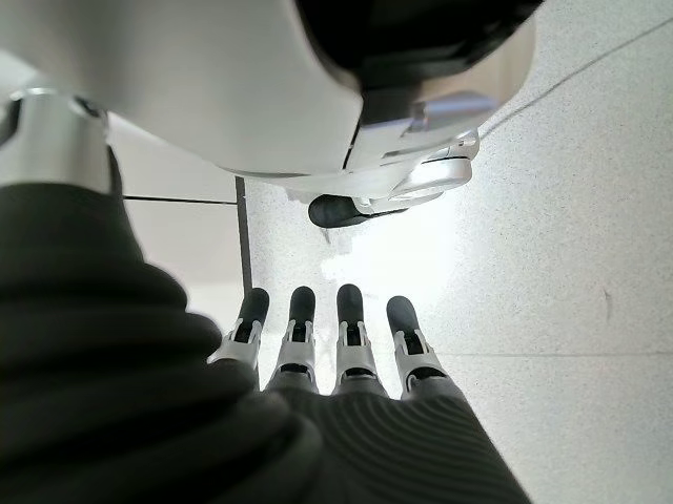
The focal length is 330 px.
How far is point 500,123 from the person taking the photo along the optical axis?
583 millimetres

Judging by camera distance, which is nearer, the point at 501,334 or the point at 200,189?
the point at 200,189

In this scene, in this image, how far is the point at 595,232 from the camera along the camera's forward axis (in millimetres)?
577

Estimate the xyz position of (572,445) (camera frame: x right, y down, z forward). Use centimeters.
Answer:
(45.8, 37.9, 60.4)

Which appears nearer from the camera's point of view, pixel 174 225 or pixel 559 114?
pixel 174 225

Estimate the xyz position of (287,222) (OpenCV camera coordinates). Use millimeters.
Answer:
(-49, -20, 607)

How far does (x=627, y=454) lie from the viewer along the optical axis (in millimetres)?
593

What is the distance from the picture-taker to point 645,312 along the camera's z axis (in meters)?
0.575

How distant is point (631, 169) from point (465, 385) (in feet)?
1.515

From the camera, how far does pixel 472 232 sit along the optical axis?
1.962 feet

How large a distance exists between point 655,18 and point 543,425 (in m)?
0.713

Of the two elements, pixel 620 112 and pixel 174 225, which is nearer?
pixel 174 225

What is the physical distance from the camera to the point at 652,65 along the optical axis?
1.812ft

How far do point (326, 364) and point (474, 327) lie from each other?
27.9 cm

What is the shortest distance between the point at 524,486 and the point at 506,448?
0.075 meters

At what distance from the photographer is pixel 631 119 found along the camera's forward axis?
0.559 m

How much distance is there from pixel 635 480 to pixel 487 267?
1.496 ft

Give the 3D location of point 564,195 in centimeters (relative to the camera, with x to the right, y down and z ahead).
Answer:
(42.7, -6.3, 57.9)

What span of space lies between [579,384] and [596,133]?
17.07 inches

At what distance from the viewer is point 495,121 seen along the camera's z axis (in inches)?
23.01

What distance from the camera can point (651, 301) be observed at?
57.2cm
